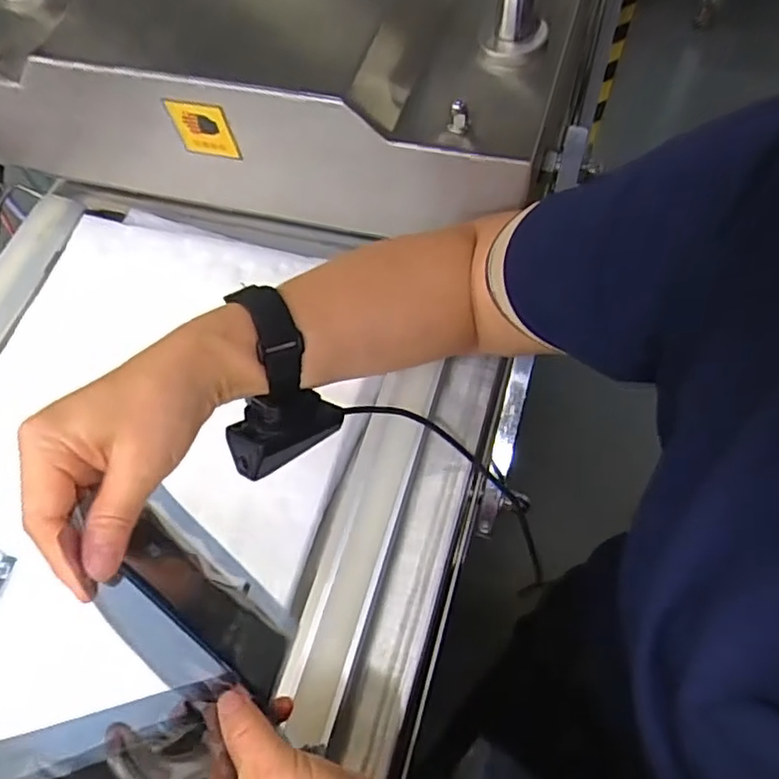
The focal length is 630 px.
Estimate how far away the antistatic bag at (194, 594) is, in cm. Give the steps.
Opposite edges: (127, 547), (271, 693)
True span: about 11.2 cm
Apparent span = sqrt((271 - 127)^2 + (693 - 547)^2) = 205 px
Depth = focal length * true span / apparent span = 630 * 11.2 / 205 = 34.4 cm
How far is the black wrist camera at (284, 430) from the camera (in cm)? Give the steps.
Opposite edges: (238, 472), (341, 408)
True span: about 7.2 cm
Apparent span = sqrt((341 - 238)^2 + (472 - 408)^2) = 121 px
Depth = focal length * true span / apparent span = 630 * 7.2 / 121 = 37.5 cm
